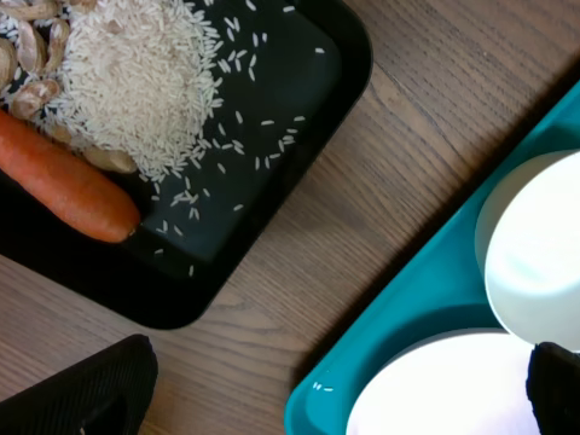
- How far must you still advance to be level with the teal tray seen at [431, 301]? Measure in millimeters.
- The forward distance from the fingertips along the approach axis to the teal tray seen at [431, 301] is 141 millimeters.
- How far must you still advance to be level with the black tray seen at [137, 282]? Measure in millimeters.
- The forward distance from the fingertips along the approach axis to the black tray seen at [137, 282] is 117 millimeters.
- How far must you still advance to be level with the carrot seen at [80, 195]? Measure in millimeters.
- The forward distance from the fingertips along the approach axis to the carrot seen at [80, 195] is 111 millimeters.
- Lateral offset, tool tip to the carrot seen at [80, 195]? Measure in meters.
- Measured sideways from the fingers, the position of the carrot seen at [80, 195] is 0.132 meters to the left.
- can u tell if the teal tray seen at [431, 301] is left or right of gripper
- From the hand's current position, the teal tray seen at [431, 301] is to the right.
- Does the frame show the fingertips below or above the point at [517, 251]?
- The fingertips appear below the point at [517, 251] in the frame.
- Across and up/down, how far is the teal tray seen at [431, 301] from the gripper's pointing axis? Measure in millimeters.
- To line the gripper up with the teal tray seen at [431, 301] in its own frame, it should move 60 millimeters to the right and 93 millimeters down.
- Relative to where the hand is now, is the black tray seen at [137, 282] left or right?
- To center on the black tray seen at [137, 282], the arm must translate left.
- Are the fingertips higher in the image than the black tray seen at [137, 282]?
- No.
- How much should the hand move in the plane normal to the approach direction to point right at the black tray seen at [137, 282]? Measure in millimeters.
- Aligning the claw with the black tray seen at [137, 282] in gripper coordinates takes 120 millimeters to the left and 61 millimeters down.
